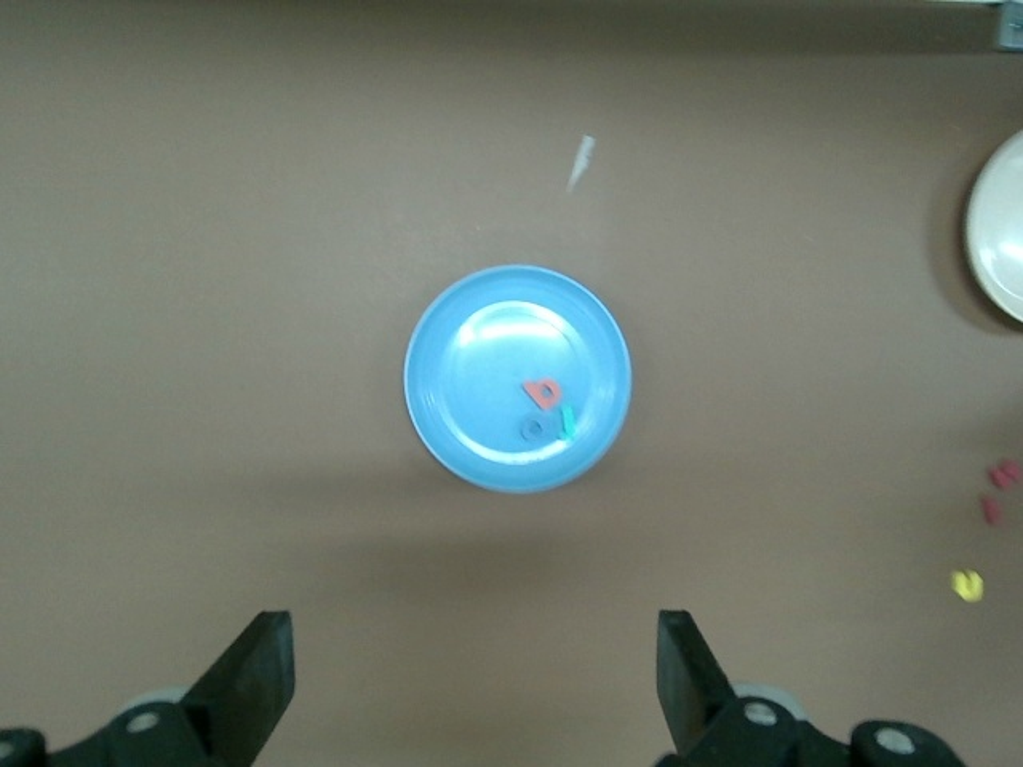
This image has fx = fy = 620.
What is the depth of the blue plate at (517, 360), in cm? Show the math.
True size ~ 19.9 cm
Opposite edges: (517, 266), (517, 491)
Apparent size = 491 - 266 = 225 px
Depth = focal length * true size / apparent size = 620 * 19.9 / 225 = 54.8 cm
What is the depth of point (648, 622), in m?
0.589
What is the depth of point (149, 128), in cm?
52.6
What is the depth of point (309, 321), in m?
0.547
